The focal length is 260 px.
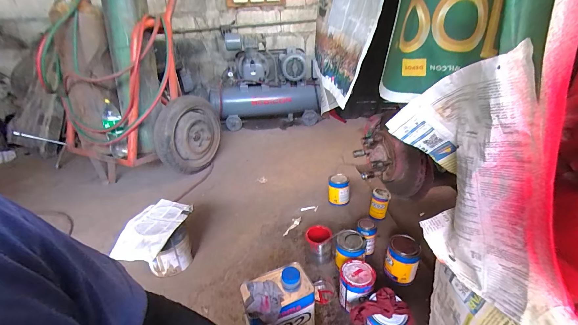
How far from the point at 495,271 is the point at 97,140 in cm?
197.0

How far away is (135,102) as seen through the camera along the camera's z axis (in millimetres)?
1480

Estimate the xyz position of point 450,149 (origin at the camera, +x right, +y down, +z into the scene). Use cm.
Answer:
(22.7, -1.8, 37.2)

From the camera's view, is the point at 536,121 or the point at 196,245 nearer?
the point at 536,121

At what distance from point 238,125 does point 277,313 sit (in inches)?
84.62

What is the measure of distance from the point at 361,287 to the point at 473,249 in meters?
0.53

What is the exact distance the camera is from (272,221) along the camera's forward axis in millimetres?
1278

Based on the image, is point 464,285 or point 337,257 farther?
point 337,257

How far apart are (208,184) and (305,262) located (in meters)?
0.83

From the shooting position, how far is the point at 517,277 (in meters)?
0.28

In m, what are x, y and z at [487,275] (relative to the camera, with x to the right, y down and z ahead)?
(0.232, 0.133, 0.309)

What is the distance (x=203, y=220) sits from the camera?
131.3 cm

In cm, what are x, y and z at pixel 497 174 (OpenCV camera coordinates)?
(21.4, 1.3, 27.0)

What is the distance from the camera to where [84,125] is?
1.61 m

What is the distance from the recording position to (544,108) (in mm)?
217

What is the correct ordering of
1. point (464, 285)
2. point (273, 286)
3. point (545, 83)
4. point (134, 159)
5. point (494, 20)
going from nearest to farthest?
point (545, 83) → point (494, 20) → point (464, 285) → point (273, 286) → point (134, 159)

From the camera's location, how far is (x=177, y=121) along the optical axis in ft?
5.11

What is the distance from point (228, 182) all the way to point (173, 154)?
1.209ft

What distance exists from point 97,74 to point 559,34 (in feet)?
6.33

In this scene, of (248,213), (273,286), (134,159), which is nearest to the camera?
(273,286)

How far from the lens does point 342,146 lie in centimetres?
193.5

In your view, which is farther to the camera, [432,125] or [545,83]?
[432,125]

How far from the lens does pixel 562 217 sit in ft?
0.86
